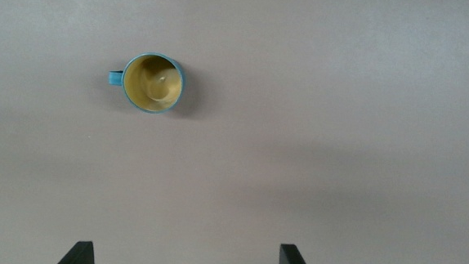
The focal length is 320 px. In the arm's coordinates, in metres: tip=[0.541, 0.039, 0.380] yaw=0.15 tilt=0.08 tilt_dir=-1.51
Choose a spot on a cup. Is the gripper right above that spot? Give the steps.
Cup: at (151, 80)
Where the gripper would land: (203, 126)
Gap right in the picture ~ -0.083 m
Gap up in the picture ~ 0.078 m
Picture right, in the arm's axes = (cos(yaw), sin(yaw)) = (cos(0.15), sin(0.15)) = (0.989, 0.149)
Picture up, in the arm's axes = (-sin(yaw), cos(yaw)) = (-0.149, 0.989)
Move = gap right * picture right + gap up * picture up = -0.083 * (0.989, 0.149) + 0.078 * (-0.149, 0.989) = (-0.094, 0.065) m
New position = tip + move = (0.541, 0.039) + (-0.094, 0.065) = (0.447, 0.104) m
Distance to move = sqrt((-0.094)**2 + 0.065**2) = 0.114 m
Lined up (within 0.02 m)? 0.114 >= 0.02, so no
